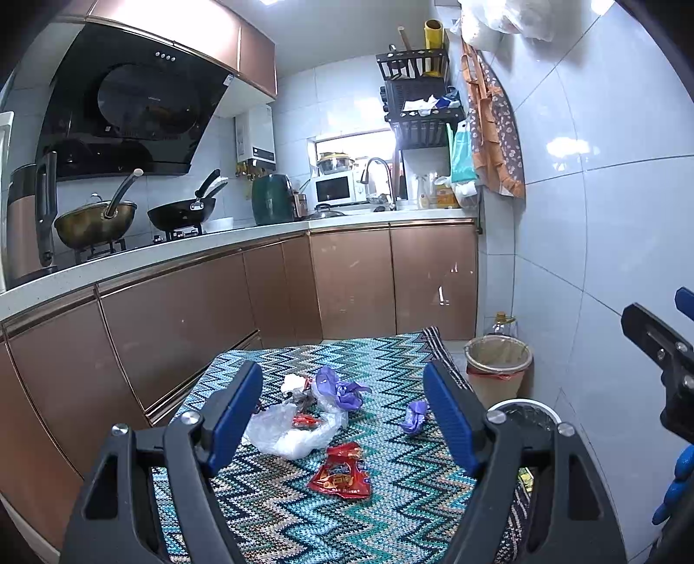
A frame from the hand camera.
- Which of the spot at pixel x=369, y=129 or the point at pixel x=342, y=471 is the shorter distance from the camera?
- The point at pixel x=342, y=471.
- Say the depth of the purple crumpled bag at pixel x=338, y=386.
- 43.2 cm.
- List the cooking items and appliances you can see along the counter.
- two pans, microwave, pot, range hood
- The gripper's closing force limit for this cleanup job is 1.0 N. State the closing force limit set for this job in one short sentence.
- The closing force limit is 1.0 N.
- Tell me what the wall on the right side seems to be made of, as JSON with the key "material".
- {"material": "glossy ceramic tile"}
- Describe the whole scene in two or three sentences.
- This is a kitchen with glossy brown cabinets, a pale countertop and light tiled walls. In the foreground, crumpled wrappers and bags lie on a patterned cloth between black and blue gripper fingers. Waste bins stand on the floor to the right, and an apron hangs on the wall above them.
